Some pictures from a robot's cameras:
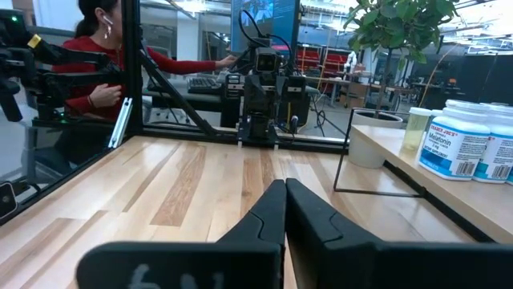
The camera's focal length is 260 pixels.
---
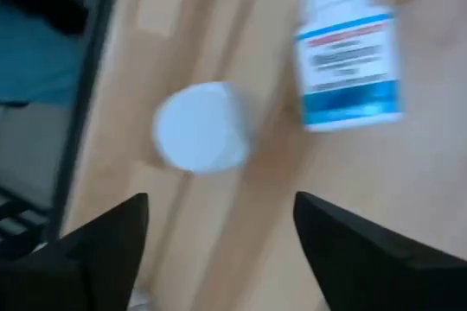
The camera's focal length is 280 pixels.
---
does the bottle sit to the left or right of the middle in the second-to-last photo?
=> right
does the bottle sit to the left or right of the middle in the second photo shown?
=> right
